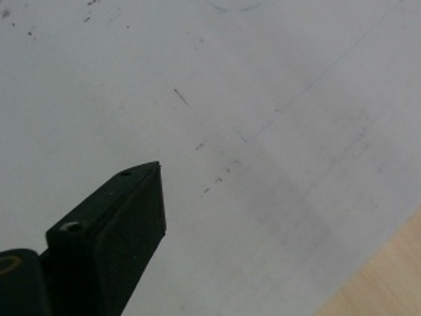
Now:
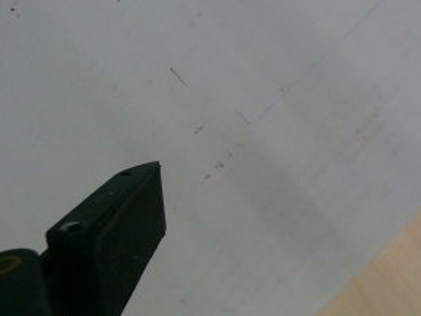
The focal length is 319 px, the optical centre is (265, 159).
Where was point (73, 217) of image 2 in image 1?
on the gripper
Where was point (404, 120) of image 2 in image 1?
[389, 140]
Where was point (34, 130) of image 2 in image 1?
[45, 145]
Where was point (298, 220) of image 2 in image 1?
[291, 231]
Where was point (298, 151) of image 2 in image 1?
[292, 167]
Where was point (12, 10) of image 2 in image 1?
[29, 34]
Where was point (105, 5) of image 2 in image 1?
[116, 30]
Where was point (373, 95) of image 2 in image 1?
[361, 116]
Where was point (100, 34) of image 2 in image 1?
[109, 57]
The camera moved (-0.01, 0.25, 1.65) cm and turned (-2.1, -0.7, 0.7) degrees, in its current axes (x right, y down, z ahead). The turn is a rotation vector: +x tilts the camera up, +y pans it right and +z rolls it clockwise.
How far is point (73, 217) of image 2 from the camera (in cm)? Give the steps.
In image 1: it moves with the camera, so can't triangulate
Depth ≈ 6.6 cm
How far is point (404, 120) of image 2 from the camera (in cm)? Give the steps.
In image 1: (389, 140)
Lens distortion: small
Corrected for the turn = (389, 140) rotated by (2.1, 0.7, -0.7) degrees = (394, 127)
Parallax in x = 394 - 404 = -10 px
Pixels from centre = 394 - 265 = 129 px
Depth = (focal length * move right - pixels from centre * move ahead) / parallax = (319 * (-0.01) - 129 * 1.65) / (-10) = (-3.19 - 212.85) / (-10) = -216.04 / (-10) = 21.6 cm
